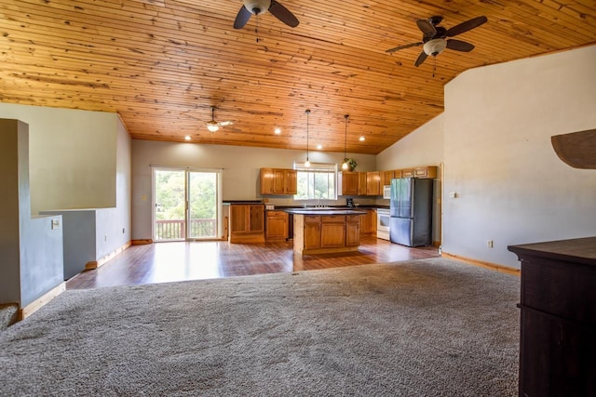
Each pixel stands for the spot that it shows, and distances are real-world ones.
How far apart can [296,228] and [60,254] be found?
400 cm

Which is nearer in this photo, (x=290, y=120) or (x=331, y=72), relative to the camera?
(x=331, y=72)

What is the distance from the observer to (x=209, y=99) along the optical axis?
5.39 metres

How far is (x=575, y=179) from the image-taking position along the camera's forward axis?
142 inches

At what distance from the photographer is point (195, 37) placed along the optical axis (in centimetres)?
381

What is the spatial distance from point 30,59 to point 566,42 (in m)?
7.81

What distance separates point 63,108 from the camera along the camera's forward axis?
17.0 feet

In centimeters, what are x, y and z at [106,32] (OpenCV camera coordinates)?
(-265, -231, 363)

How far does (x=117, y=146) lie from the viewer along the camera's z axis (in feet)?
18.3

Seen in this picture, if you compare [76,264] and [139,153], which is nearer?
[76,264]

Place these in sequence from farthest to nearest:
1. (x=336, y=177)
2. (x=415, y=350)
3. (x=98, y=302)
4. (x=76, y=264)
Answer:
1. (x=336, y=177)
2. (x=76, y=264)
3. (x=98, y=302)
4. (x=415, y=350)

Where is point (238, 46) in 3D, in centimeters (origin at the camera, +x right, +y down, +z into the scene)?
(-91, -234, 404)

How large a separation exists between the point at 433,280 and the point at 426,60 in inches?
148

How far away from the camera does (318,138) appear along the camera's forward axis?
7.73 m

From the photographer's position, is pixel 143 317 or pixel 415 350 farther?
pixel 143 317

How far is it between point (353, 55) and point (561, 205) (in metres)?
3.85

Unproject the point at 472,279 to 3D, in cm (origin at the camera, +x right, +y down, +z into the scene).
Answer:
(262, 122, 393)

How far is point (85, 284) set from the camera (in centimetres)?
372

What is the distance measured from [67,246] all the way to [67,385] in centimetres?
368

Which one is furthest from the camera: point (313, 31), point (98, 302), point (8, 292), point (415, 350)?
point (313, 31)

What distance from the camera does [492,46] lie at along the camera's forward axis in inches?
159

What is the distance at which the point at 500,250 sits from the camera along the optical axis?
4.44m

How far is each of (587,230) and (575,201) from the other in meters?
0.40
